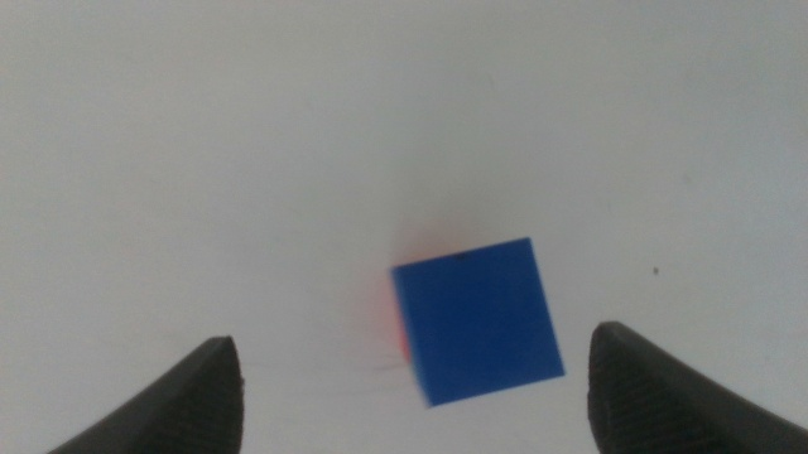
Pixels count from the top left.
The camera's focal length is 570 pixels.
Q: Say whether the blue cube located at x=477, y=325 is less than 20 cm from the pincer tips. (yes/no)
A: yes
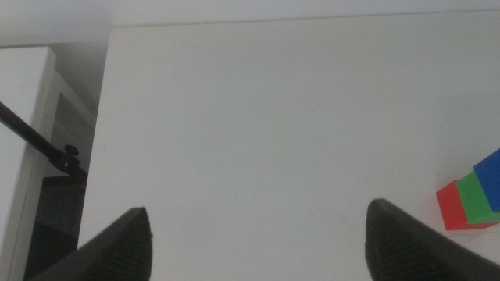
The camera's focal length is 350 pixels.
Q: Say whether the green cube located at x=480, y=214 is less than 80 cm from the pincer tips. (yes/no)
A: yes
